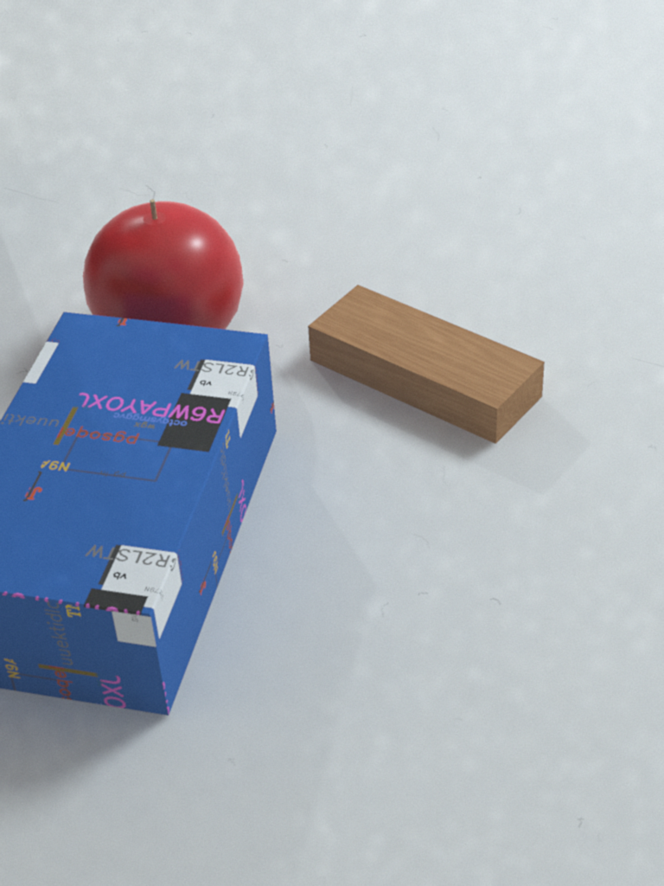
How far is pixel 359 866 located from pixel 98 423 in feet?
0.722

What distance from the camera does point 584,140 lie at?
930mm

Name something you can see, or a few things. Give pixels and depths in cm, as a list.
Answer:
- block (427, 362): 74.4 cm

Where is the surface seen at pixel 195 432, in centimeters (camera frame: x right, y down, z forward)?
(-5.8, -0.5, 65.5)

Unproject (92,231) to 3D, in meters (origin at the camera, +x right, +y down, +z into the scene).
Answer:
(-0.137, -0.121, 0.880)

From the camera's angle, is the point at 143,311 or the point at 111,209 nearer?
the point at 143,311

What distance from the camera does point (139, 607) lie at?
22.91 inches

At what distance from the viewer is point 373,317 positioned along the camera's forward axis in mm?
773

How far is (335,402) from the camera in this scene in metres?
0.760

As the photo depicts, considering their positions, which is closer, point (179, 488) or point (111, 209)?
point (179, 488)

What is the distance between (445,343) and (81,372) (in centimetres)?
18.1

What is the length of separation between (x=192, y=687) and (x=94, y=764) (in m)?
0.052

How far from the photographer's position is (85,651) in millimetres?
603

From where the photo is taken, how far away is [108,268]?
29.38 inches

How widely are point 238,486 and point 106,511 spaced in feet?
0.264

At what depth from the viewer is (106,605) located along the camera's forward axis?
0.584 m

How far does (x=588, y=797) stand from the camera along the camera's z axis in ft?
1.913
